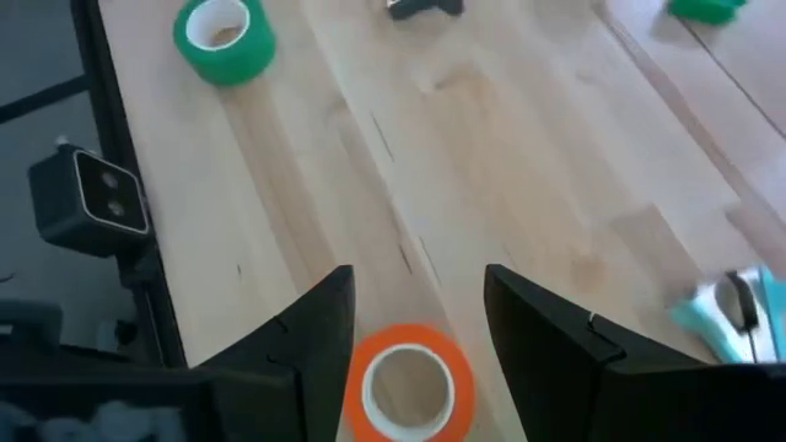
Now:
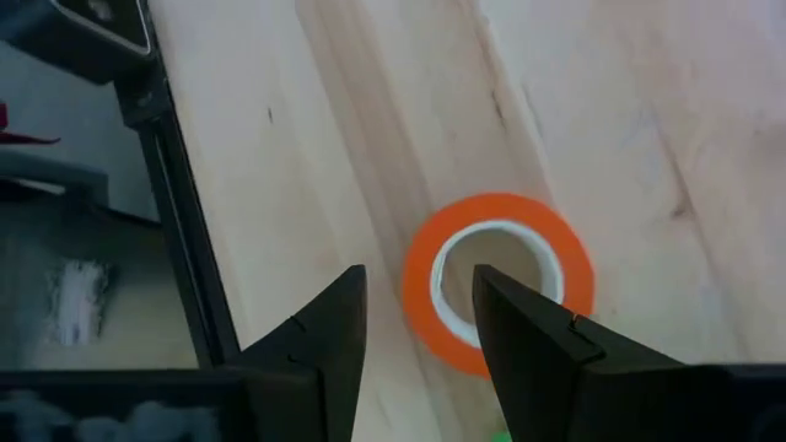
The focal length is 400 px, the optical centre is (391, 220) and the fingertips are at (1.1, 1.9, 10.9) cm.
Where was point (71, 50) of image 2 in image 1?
[91, 239]
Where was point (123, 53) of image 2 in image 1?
[128, 235]
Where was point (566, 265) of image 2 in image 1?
[456, 380]
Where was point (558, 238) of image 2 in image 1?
[450, 357]
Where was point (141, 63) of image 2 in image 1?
[140, 240]
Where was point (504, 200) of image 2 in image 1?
[415, 328]
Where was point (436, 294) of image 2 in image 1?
[368, 402]
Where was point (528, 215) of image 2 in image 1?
[431, 341]
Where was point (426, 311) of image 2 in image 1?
[361, 416]
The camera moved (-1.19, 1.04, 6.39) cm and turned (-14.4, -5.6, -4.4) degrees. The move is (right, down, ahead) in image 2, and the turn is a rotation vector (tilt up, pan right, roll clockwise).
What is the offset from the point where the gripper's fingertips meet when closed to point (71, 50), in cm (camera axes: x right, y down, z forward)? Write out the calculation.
Same point in image 1: (91, 239)
Lens distortion: small
With the camera's turn undone = (91, 239) rotated by (14.4, 5.6, 4.4) degrees = (145, 118)
Parallax in x = 145 - 71 = 74 px
Pixels from centre = 145 - 391 = -246 px
Depth = (focal length · move right - pixels from centre · move ahead) / parallax = (400 · (-1.19) - (-246) · 6.39) / 74 = (-476 - (-1571.94)) / 74 = 1095.94 / 74 = 14.8 cm
Right of the camera ≈ -12.0 cm
Down from the camera ≈ -6.3 cm
From the fingertips = (right, down, depth) - fingertips = (-12.0, -6.3, 14.8) - (1.1, 1.9, 10.9) = (-13.1, -8.2, 3.9) cm
Between the fingers? no
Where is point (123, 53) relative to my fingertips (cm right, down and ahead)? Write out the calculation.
Same point in image 1: (128, 235)
Lens distortion: small
With the camera's turn undone = (128, 235) rotated by (14.4, 5.6, 4.4) degrees = (178, 117)
Parallax in y = 117 - 53 = 64 px
Pixels from centre = 117 - 220 = -103 px
Depth = (focal length · move down - pixels from centre · move ahead) / parallax = (400 · 1.04 - (-103) · 6.39) / 64 = (416 - (-658.17)) / 64 = 1074.17 / 64 = 16.8 cm
Right of the camera ≈ -11.4 cm
Down from the camera ≈ -7.1 cm
From the fingertips = (right, down, depth) - fingertips = (-11.4, -7.1, 16.8) - (1.1, 1.9, 10.9) = (-12.5, -9.0, 5.9) cm
Between the fingers? no
